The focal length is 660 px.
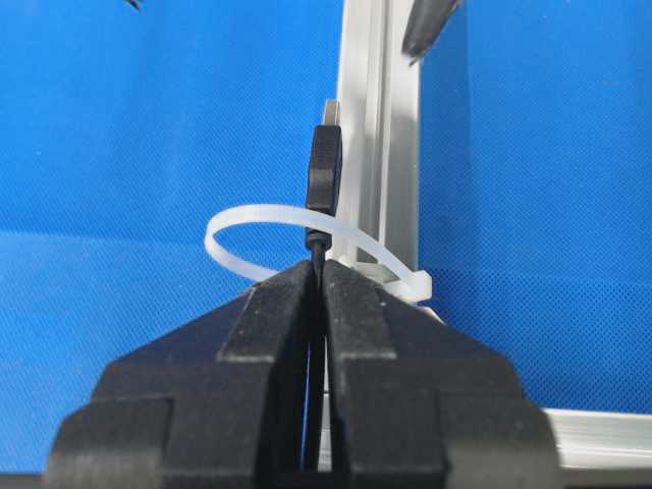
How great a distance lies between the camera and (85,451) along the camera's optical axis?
2.62 inches

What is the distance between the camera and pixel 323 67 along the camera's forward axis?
0.908 feet

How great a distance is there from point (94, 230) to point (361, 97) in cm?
11.0

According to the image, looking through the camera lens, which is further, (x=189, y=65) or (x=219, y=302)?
(x=189, y=65)

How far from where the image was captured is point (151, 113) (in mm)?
271

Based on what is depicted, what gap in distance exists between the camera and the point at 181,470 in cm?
6.5

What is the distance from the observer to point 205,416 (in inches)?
2.83

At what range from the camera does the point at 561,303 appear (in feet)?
0.743

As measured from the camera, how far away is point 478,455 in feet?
0.220

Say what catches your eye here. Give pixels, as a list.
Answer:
- wire (323, 169)

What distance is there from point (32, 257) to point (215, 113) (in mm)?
90

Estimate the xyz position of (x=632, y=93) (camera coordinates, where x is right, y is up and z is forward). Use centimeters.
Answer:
(12.3, 6.4, 26.3)

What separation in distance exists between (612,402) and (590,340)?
21mm

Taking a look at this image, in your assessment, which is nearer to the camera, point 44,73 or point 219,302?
point 219,302

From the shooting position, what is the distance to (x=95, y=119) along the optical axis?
0.271 meters

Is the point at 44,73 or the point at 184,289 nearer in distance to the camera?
the point at 184,289

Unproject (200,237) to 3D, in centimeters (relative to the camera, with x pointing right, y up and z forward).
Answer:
(-4.5, 0.6, 24.5)

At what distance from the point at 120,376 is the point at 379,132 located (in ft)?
0.559
